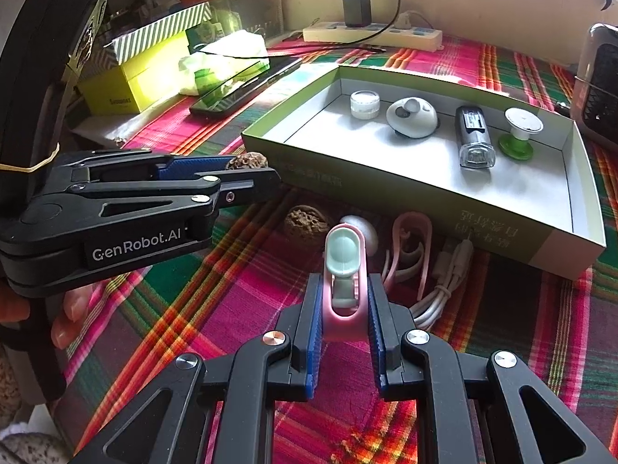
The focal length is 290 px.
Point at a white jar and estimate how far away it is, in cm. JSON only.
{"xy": [365, 105], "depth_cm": 24.5}
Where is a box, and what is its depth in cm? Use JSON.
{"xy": [437, 186], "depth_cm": 13.9}
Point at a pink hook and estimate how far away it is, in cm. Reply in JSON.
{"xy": [411, 247], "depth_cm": 14.9}
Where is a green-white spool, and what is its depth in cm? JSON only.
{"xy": [520, 135], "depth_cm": 19.2}
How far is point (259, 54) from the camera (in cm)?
38.1
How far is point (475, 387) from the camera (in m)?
0.061
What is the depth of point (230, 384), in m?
0.058
